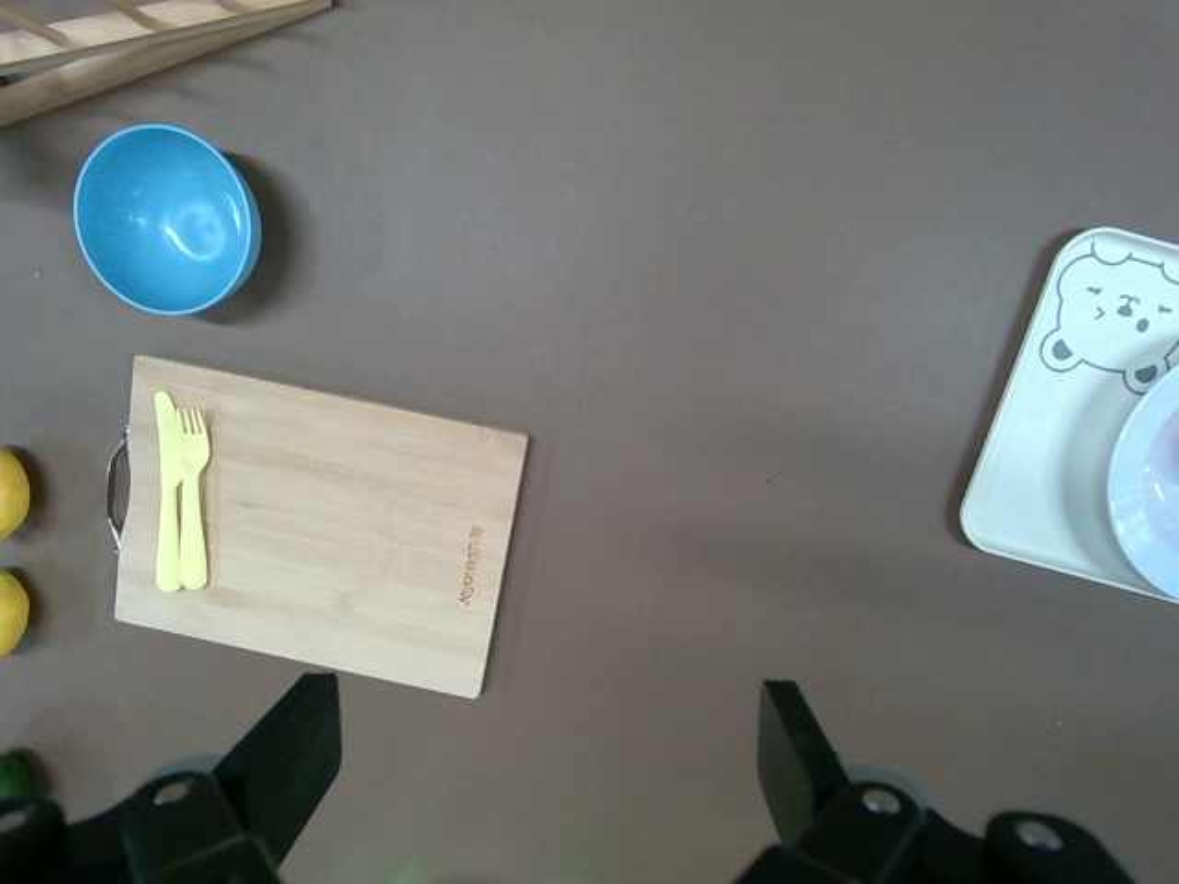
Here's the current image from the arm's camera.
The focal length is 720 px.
Operator: If one arm comes in from the left edge of the photo and another from the right, which arm is nearer to the cutlery at (194, 437), right or left?
Robot: Left
Operator: If the camera swivels sideways, in which direction, right or left, does the blue bowl at (166, 212) get centred before it is lost?
Robot: Left
